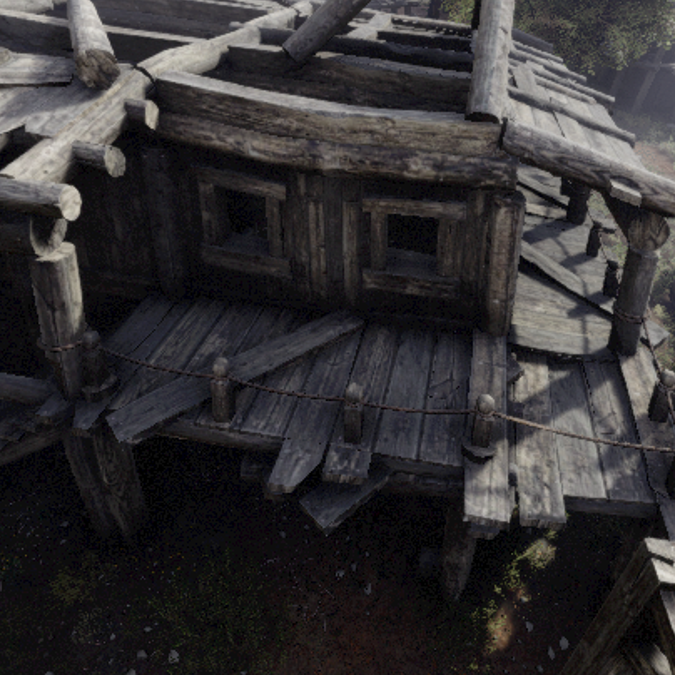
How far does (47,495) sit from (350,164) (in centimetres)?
679

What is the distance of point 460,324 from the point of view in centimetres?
773

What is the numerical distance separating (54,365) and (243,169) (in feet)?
10.6

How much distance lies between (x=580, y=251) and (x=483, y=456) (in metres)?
5.99

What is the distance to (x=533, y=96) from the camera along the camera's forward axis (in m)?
7.75

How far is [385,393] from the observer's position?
6.97 meters

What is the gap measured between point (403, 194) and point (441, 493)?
3.75m

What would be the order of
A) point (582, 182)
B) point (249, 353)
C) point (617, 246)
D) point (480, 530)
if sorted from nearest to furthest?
1. point (480, 530)
2. point (582, 182)
3. point (249, 353)
4. point (617, 246)

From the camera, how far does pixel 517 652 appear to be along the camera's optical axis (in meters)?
7.48

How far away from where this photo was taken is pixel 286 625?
25.2ft

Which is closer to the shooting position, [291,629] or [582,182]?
[582,182]

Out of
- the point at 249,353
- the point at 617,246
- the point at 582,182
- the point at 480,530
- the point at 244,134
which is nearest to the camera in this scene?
the point at 480,530

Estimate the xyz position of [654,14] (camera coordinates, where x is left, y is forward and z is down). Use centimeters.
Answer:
(-1136, 1681, -1161)

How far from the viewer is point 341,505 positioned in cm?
616

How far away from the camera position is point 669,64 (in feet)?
80.7

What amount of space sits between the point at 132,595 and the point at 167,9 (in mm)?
11715

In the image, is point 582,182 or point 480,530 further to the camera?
point 582,182

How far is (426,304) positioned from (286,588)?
444 cm

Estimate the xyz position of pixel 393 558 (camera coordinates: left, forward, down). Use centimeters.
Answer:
(-91, 838, 328)

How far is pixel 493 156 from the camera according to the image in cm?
620

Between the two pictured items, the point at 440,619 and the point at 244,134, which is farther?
the point at 440,619

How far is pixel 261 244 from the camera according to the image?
801cm

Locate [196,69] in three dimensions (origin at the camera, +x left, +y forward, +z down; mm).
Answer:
(2029, 7822, -3959)
